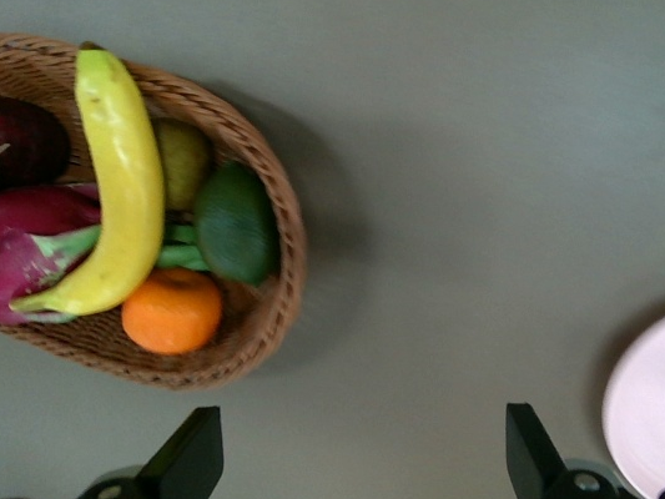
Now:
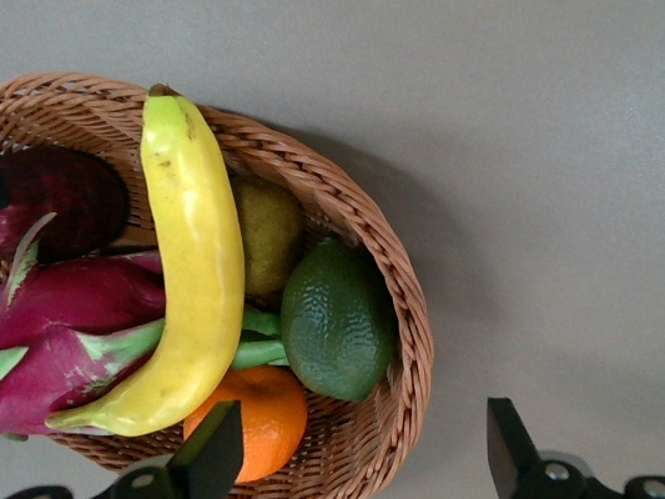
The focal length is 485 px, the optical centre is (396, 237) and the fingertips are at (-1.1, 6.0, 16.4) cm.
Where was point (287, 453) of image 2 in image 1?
[205, 331]
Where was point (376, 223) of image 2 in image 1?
[259, 146]
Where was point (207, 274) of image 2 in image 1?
[132, 185]
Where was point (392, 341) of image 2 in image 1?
[277, 236]
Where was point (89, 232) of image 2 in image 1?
[36, 165]
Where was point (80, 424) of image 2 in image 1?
[38, 307]
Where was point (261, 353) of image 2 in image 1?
[181, 255]
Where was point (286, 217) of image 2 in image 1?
[196, 148]
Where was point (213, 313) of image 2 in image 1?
[139, 214]
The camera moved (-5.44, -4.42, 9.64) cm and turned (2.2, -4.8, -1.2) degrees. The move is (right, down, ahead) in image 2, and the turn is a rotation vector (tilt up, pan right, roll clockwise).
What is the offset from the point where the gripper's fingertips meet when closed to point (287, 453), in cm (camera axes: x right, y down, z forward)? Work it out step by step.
Same point in image 1: (205, 331)
Lens distortion: small
With the camera's turn undone = (205, 331) rotated by (-2.2, 4.8, 1.2) degrees = (247, 344)
Shift in y = 344 - 453 = -109 px
Pixels from centre = 344 - 237 = 107 px
Depth = (focal length * move down - pixels from centre * move ahead) / shift = (485 * (-4.42) - 107 * 9.64) / (-109) = (-2143.7 - 1031.48) / (-109) = -3175.18 / (-109) = 29.1 cm
Right of the camera ~ -6.6 cm
Down from the camera ~ 13.1 cm
Offset = (right, down, depth) - fingertips = (-6.6, 13.1, 29.1) - (-1.1, 6.0, 16.4) = (-5.5, 7.1, 12.7) cm
Between the fingers? no
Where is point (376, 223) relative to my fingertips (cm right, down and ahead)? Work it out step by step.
Same point in image 1: (259, 146)
Lens distortion: small
With the camera's turn undone = (259, 146) rotated by (-2.2, 4.8, 1.2) degrees = (304, 164)
Shift in x = 304 - 376 = -72 px
Pixels from centre = 304 - 396 = -92 px
Depth = (focal length * move right - pixels from centre * move ahead) / shift = (485 * (-5.44) - (-92) * 9.64) / (-72) = (-2638.4 - (-886.88)) / (-72) = -1751.52 / (-72) = 24.3 cm
Right of the camera = (x - centre x) * depth / focal length = (376 - 396) * 24.3 / 485 = -1.0 cm
Down from the camera = (y - centre y) * depth / focal length = (223 - 237) * 24.3 / 485 = -0.7 cm
Offset = (right, down, depth) - fingertips = (-1.0, -0.7, 24.3) - (-1.1, 6.0, 16.4) = (0.1, -6.7, 7.9) cm
Between the fingers? no
